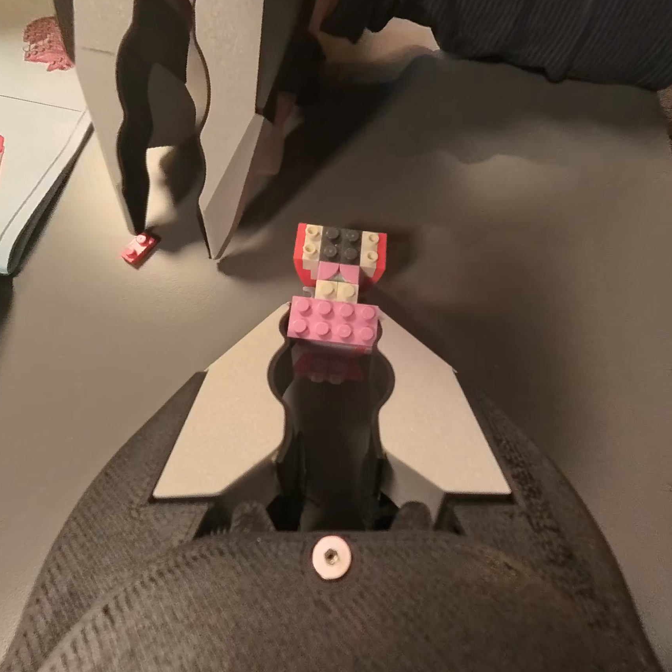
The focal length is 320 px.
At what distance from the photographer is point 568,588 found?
0.05 meters

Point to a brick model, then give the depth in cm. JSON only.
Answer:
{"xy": [338, 266], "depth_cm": 12.2}

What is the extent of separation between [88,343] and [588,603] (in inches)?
7.17

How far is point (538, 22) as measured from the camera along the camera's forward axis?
0.20m

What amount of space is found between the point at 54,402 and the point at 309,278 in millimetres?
121

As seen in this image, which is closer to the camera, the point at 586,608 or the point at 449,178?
the point at 586,608

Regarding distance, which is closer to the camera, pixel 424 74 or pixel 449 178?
pixel 449 178

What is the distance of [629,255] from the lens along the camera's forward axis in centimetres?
17.5

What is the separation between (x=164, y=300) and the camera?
0.15m

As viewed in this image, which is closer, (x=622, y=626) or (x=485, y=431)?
(x=622, y=626)

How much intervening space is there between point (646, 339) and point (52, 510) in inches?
10.97

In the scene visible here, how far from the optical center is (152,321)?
148 mm

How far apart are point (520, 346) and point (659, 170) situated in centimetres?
15.4

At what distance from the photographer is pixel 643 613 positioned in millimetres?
124

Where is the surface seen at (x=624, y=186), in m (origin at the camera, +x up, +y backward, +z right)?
(0.088, -0.190, 0.170)

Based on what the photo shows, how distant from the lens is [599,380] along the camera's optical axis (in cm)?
15.3

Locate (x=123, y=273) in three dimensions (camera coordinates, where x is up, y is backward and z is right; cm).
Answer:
(3.0, -15.4, -10.3)

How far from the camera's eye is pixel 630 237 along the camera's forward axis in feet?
0.59
